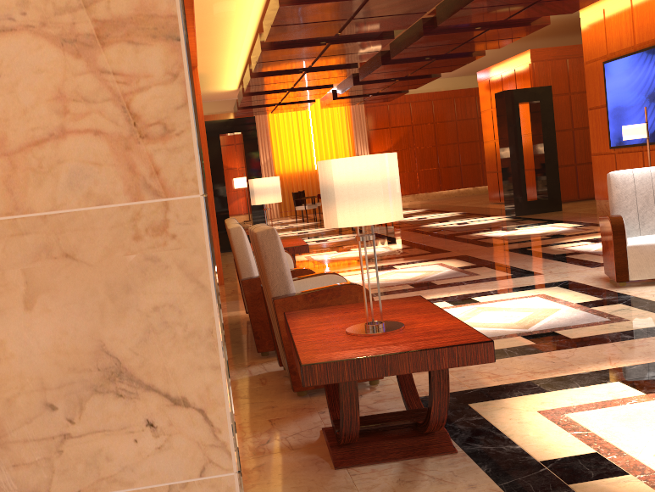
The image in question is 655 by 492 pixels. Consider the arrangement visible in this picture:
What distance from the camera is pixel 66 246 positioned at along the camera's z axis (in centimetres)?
151

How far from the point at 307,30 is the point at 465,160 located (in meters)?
17.1

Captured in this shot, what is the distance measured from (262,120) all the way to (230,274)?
15707mm

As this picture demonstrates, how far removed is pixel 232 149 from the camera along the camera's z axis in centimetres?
2554

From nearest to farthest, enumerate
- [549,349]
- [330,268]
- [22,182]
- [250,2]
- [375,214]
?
[22,182]
[375,214]
[549,349]
[330,268]
[250,2]

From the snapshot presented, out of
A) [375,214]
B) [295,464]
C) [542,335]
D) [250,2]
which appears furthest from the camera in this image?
[250,2]

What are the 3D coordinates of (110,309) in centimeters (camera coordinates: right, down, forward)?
(-45, 13, 154)

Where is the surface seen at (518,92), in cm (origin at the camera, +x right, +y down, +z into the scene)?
(374, -303, 1493)

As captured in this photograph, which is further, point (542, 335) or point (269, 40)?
point (269, 40)

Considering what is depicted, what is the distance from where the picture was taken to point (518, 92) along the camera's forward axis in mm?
14931

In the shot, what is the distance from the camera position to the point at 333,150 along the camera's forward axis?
26056mm

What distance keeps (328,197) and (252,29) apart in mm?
12052

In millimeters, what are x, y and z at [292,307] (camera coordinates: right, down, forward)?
(-191, 336, 4111)

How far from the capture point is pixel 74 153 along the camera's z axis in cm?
150

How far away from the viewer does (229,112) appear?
2547 cm

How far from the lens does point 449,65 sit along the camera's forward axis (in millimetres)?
16292

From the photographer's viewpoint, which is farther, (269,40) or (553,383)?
(269,40)

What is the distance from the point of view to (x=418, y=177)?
87.4 feet

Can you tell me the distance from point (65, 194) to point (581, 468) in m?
2.25

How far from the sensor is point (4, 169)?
4.86ft

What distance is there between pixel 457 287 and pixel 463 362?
15.2ft

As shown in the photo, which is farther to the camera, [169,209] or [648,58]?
[648,58]

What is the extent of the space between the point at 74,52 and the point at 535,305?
5.13 m
